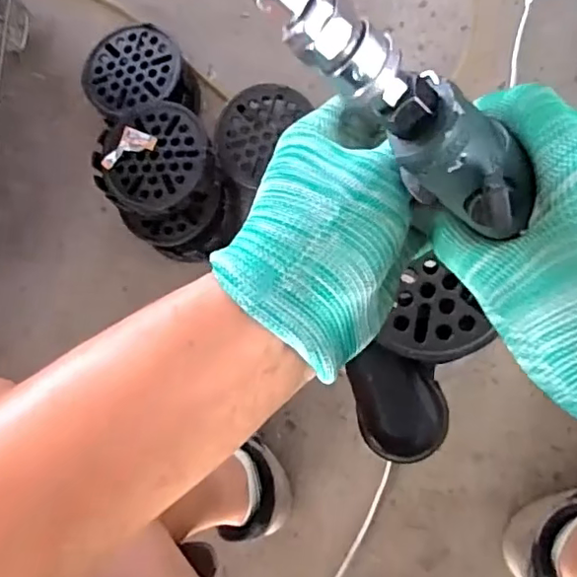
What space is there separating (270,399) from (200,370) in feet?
0.11

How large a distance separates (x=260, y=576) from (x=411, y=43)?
72.2 centimetres

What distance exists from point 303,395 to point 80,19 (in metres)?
0.61

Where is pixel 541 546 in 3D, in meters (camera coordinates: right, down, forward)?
(0.274, 0.278, 0.605)

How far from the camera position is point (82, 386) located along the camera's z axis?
0.695ft

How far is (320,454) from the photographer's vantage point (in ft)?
2.38

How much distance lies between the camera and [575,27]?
2.270ft

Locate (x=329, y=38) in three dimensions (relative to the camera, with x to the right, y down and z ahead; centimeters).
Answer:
(1.3, -7.5, 16.8)

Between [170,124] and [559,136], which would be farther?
[170,124]

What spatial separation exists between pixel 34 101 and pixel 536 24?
701 millimetres

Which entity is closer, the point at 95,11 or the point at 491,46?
the point at 491,46

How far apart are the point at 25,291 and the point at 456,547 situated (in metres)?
0.65

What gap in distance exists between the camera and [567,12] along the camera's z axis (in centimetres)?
69.4

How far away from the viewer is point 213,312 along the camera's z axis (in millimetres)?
214

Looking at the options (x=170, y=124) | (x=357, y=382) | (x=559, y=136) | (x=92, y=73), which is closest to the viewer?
(x=559, y=136)

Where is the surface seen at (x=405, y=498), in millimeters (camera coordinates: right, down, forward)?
(146, 259, 705)

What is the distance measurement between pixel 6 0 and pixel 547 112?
2.224 feet

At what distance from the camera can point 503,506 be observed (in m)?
0.69

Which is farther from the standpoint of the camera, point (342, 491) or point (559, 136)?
point (342, 491)

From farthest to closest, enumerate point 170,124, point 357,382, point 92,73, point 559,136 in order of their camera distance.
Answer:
1. point 92,73
2. point 170,124
3. point 357,382
4. point 559,136

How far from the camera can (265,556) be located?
0.74 meters

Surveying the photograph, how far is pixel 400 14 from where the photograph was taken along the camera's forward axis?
2.484ft

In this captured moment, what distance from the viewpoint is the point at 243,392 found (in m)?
0.22
